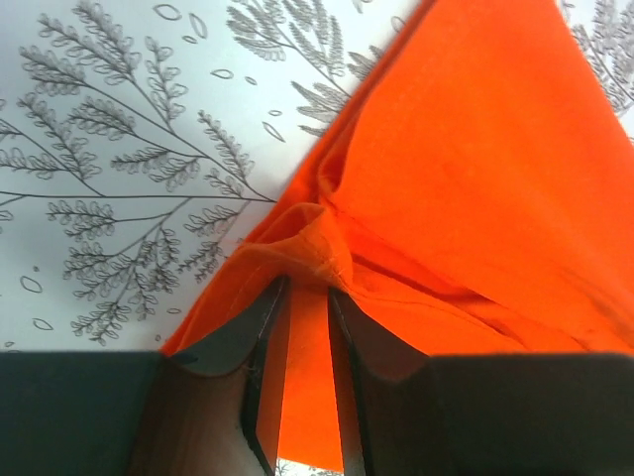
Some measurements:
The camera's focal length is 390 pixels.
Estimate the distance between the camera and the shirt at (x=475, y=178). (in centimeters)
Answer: 16.1 cm
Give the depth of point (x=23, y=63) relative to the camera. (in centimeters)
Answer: 10.3 cm
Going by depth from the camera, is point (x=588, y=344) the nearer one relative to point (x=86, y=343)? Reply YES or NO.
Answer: NO
